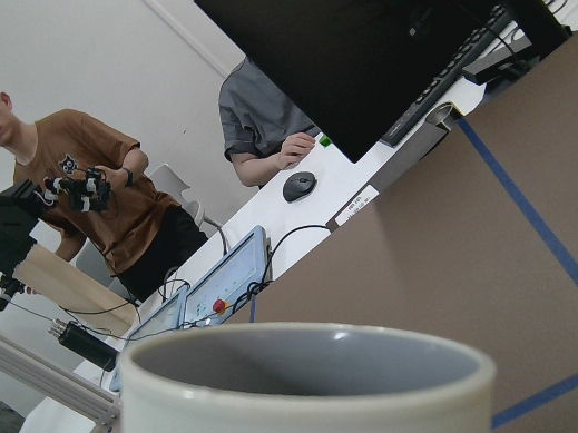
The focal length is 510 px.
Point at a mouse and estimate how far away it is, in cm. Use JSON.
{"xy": [301, 183], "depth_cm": 121.3}
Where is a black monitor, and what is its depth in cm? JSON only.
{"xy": [353, 60], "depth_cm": 70.4}
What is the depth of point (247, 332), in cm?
15.9
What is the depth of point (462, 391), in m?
0.102
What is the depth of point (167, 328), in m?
1.319
